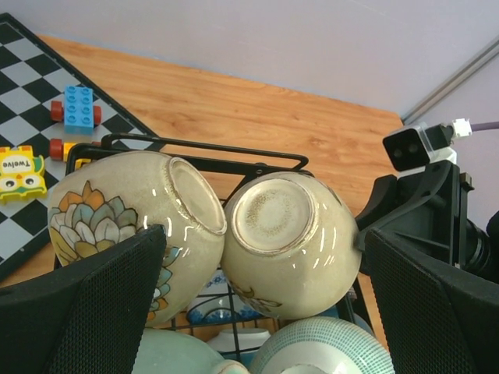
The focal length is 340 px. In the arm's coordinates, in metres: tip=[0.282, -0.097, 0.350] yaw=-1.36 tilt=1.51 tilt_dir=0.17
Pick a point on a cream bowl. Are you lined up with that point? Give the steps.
Cream bowl: pixel (140, 188)
Spot straight below the gripper: (208, 285)
Offset right in the picture ~ -0.054 m
Offset up in the picture ~ 0.032 m
Picture right, in the arm's axes = (cos(yaw), sin(yaw)) = (cos(-1.36), sin(-1.36)) = (0.209, -0.978)
Picture up, in the arm's axes = (-sin(yaw), cos(yaw)) = (0.978, 0.209)
Move = offset right * picture right + offset up * picture up = -0.054 * (0.209, -0.978) + 0.032 * (0.978, 0.209) = (0.020, 0.059) m
Goal = tip + move = (0.282, -0.097) + (0.020, 0.059) = (0.302, -0.038) m
Length of the move = sqrt(0.020**2 + 0.059**2) = 0.062 m
Lined up (within 0.02 m)? 0.062 >= 0.02, so no
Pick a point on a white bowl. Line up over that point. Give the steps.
White bowl: pixel (321, 346)
Spot straight below the gripper: (208, 285)
Offset right in the picture ~ 0.071 m
Offset up in the picture ~ -0.030 m
Picture right, in the arm's axes = (cos(yaw), sin(yaw)) = (cos(-1.36), sin(-1.36)) = (0.209, -0.978)
Picture up, in the arm's axes = (-sin(yaw), cos(yaw)) = (0.978, 0.209)
Move = offset right * picture right + offset up * picture up = 0.071 * (0.209, -0.978) + (-0.030) * (0.978, 0.209) = (-0.015, -0.076) m
Goal = tip + move = (0.282, -0.097) + (-0.015, -0.076) = (0.267, -0.173) m
Length of the move = sqrt((-0.015)**2 + (-0.076)**2) = 0.077 m
Lined up before moving (within 0.02 m)? 0.077 >= 0.02, so no
